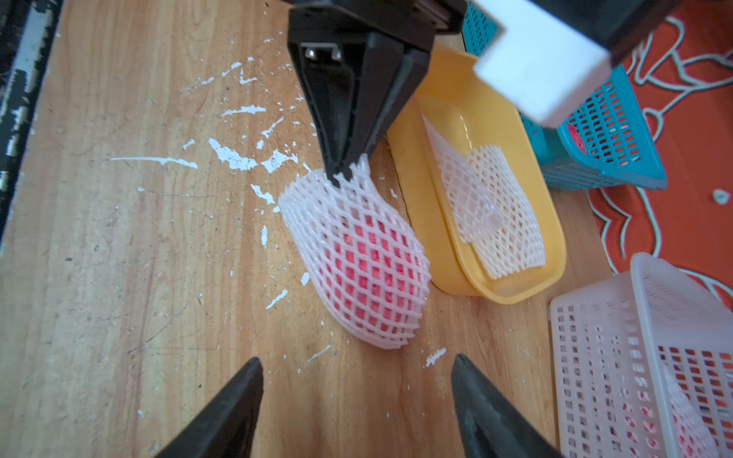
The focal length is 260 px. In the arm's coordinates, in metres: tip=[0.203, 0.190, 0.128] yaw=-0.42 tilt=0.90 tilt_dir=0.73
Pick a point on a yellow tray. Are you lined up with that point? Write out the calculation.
Yellow tray: pixel (469, 113)
Spot straight below the gripper: (288, 343)
Offset right in the image ≈ 0.212 m
Offset up in the image ≈ 0.266 m
Image right, in the arm's axes = (cos(yaw), sin(yaw)) = (cos(-0.42), sin(-0.42)) = (0.913, -0.408)
Image up, in the arm's axes = (-sin(yaw), cos(yaw)) = (0.408, 0.913)
Move = offset right × image right + offset up × image up = 0.212 × (0.913, -0.408) + 0.266 × (0.408, 0.913) = (0.302, 0.156) m
New position = tip + move = (0.203, 0.190) + (0.302, 0.156) = (0.505, 0.346) m
Length of the move = √(0.302² + 0.156²) = 0.340 m
Lined up (within 0.02 m)? 0.340 ≥ 0.02, so no
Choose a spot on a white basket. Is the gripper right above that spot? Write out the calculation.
White basket: pixel (645, 318)
Spot straight below the gripper: (288, 343)
Offset right in the image ≈ 0.295 m
Offset up in the image ≈ 0.020 m
Image right, in the arm's axes = (cos(yaw), sin(yaw)) = (cos(-0.42), sin(-0.42)) = (0.913, -0.408)
Image up, in the arm's axes = (-sin(yaw), cos(yaw)) = (0.408, 0.913)
Move = offset right × image right + offset up × image up = 0.295 × (0.913, -0.408) + 0.020 × (0.408, 0.913) = (0.277, -0.102) m
New position = tip + move = (0.203, 0.190) + (0.277, -0.102) = (0.480, 0.088) m
Length of the move = √(0.277² + (-0.102)²) = 0.295 m
Lined up (within 0.02 m)? 0.295 ≥ 0.02, so no
